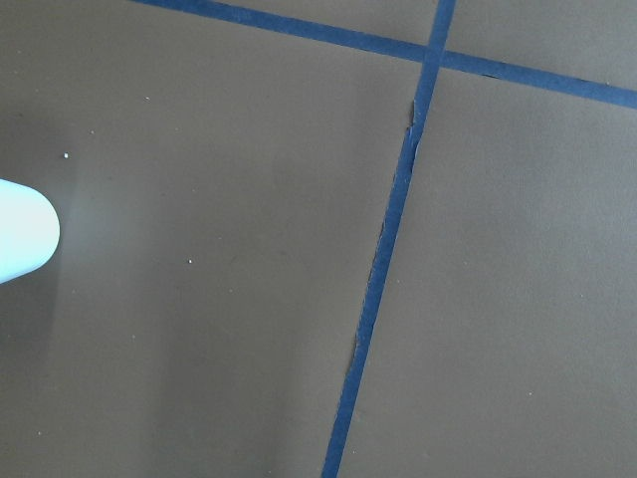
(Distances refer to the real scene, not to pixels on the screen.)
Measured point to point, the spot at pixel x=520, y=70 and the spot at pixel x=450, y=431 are 0.229 m apart.
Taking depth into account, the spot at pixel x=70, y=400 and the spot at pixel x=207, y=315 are 0.113 m apart.
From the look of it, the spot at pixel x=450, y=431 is 0.294 m from the camera.
